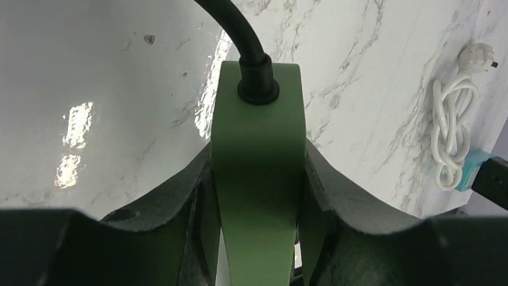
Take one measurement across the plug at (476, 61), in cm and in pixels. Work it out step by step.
Physical size ≈ 3.4 cm
Opposite edges: (473, 43), (479, 72)
Size in pixels = sqrt((479 - 473)^2 + (72 - 43)^2) = 30 px
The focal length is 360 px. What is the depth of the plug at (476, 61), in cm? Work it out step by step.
Distance = focal length * physical size / size in pixels = 360 * 3.4 / 30 = 40.8 cm
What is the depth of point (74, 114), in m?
0.156
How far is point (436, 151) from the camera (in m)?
0.403
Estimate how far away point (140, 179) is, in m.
0.190
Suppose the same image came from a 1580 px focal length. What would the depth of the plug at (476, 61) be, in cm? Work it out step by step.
Distance = focal length * physical size / size in pixels = 1580 * 3.4 / 30 = 179.1 cm
